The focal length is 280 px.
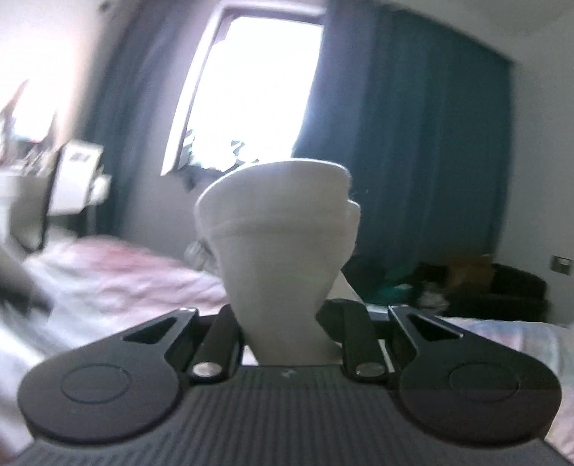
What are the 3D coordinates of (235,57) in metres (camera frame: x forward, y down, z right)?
(1.822, -1.364, -0.402)

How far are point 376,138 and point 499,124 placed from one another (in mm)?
1147

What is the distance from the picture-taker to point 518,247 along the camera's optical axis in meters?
1.481

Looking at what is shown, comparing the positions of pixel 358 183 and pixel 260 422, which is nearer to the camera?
pixel 260 422

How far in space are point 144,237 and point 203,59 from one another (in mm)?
1439

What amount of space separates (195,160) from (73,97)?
1.180 m

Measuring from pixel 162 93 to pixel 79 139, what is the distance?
0.800 meters

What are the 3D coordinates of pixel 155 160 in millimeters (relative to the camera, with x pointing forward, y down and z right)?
(1846, -535, -971)

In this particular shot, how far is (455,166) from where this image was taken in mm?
1638

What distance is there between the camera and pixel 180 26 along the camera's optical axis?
1.703 meters

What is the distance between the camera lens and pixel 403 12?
5.043 ft

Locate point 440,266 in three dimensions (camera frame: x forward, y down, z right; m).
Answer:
(1.674, 0.228, 1.041)

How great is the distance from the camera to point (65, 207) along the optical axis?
1.118 meters

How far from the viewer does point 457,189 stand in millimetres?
1648

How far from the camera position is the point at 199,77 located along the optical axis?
71.69 inches

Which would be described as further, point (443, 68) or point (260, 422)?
point (443, 68)

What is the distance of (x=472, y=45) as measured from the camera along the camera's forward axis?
153.8cm

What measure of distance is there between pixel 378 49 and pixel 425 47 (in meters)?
0.410

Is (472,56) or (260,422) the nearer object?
(260,422)

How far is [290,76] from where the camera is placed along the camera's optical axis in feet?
5.901

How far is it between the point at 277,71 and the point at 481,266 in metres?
1.974
